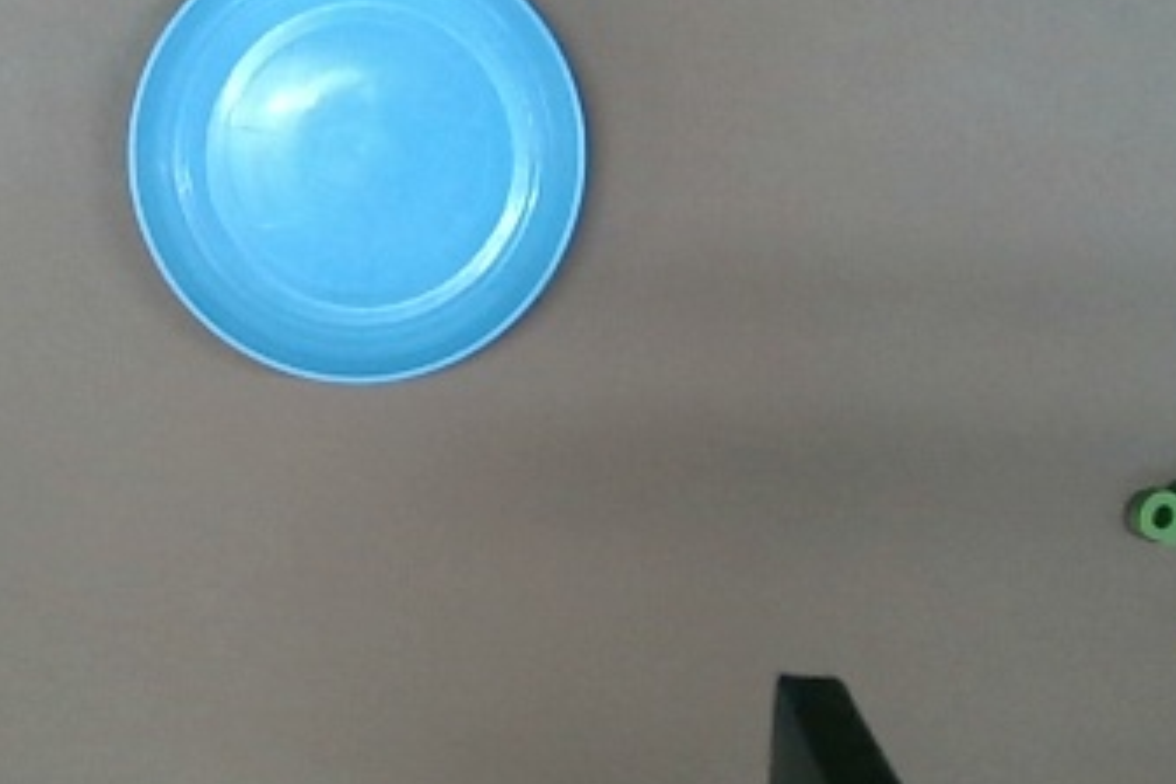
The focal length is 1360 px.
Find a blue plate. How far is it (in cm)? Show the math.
Position in the image: (358, 159)
Opposite edges: (127, 155), (586, 155)
Span in the image = 586 - 127 = 459 px
Actual span ~ 20.1 cm
Depth = focal length * actual span / span in the image = 1360 * 20.1 / 459 = 59.6 cm
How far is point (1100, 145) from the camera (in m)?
0.636
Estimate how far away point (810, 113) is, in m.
0.628
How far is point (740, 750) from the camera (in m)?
0.651
